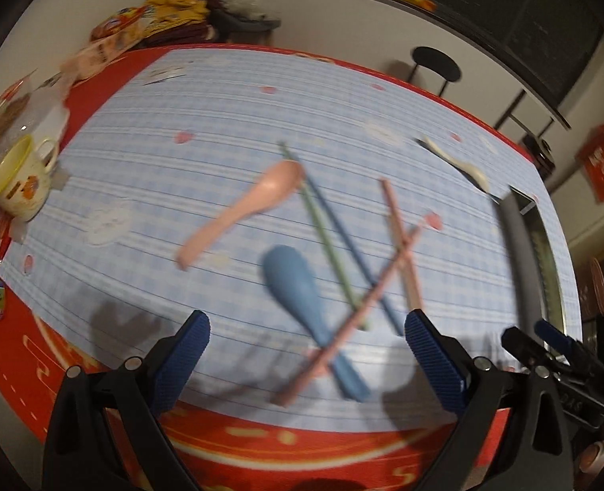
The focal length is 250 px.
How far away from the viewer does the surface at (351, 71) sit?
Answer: 0.414m
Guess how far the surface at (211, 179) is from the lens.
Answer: 0.238m
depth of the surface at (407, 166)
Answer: 0.297m
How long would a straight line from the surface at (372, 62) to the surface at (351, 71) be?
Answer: 0.813m
